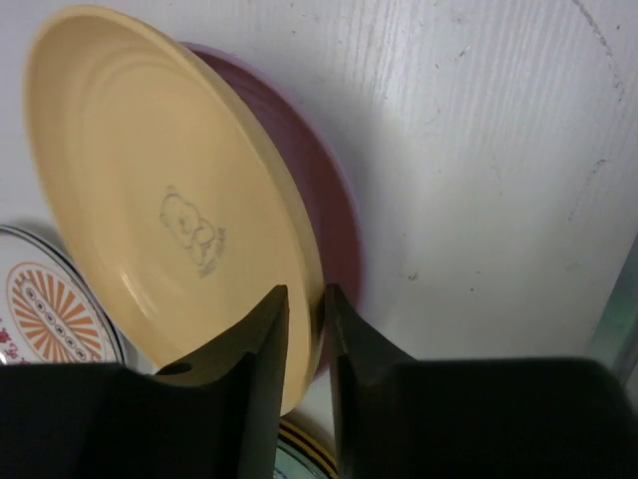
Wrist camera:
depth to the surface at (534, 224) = 6.8 inches.
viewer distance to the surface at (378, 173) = 7.5 inches.
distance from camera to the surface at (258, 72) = 7.6 inches.
